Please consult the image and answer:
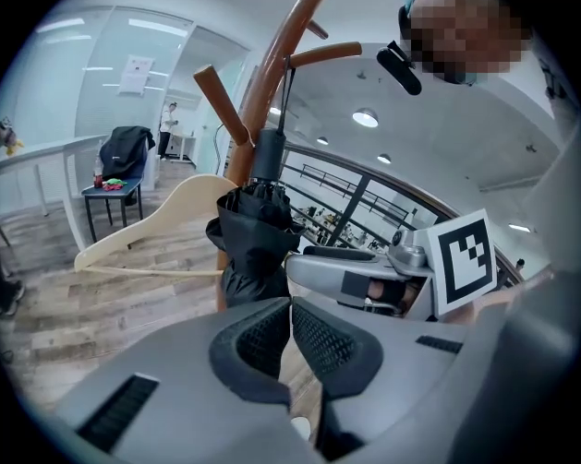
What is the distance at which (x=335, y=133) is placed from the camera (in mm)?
5218

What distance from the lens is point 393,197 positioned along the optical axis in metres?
5.43

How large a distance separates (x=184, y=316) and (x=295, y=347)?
658 mm

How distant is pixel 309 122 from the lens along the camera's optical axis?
15.705ft

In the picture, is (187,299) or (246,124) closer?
(246,124)

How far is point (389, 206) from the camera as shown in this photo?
18.531 feet

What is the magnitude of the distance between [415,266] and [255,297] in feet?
0.51

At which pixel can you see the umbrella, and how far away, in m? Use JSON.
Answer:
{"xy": [254, 244], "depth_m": 0.129}

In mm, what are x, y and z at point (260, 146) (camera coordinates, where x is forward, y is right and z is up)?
(149, -37, 103)

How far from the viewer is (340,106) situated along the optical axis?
3.63m

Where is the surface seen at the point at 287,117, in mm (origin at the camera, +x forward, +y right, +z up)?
(4479, -108, 4452)

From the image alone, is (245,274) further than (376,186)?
No

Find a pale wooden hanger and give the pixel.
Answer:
(153, 231)

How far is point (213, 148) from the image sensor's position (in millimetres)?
1929

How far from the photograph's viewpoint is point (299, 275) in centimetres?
12.7

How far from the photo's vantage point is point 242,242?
132mm

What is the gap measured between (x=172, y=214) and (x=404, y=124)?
5444mm

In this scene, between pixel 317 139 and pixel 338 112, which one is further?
pixel 317 139

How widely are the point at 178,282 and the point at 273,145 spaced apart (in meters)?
1.04
